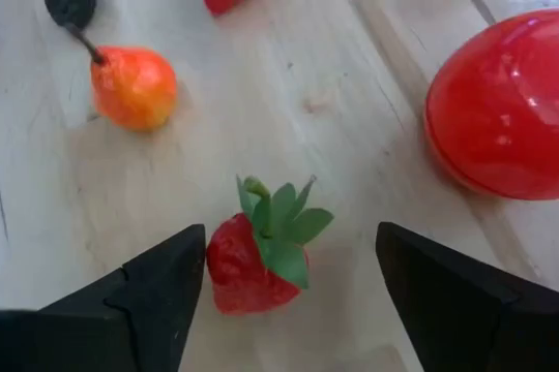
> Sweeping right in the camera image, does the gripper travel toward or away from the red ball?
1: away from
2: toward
2
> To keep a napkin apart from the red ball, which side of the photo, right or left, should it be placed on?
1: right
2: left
2
